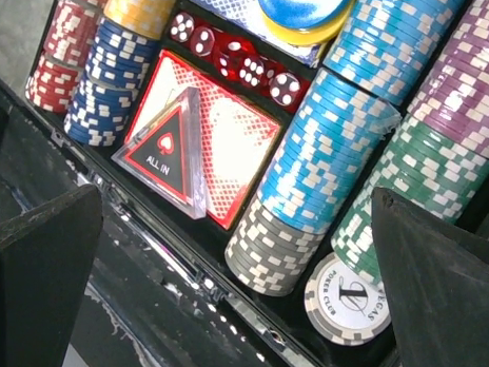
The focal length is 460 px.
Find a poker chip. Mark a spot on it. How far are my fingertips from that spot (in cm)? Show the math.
Where the fingertips would meet: pixel (234, 195), depth: about 14.9 cm
Poker chip: pixel (347, 306), depth: about 20.6 cm
Forward = object depth - fingertip depth = 20.6 - 14.9 = 5.7 cm
Right of the fingertips: about 4.9 cm
Down from the fingertips: about 5.7 cm
Total distance = sqrt(forward^2 + right^2 + down^2) = sqrt(5.7^2 + 4.9^2 + 5.7^2) = 9.4 cm
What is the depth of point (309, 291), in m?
0.212
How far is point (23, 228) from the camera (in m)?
0.101
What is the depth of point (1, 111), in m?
0.399
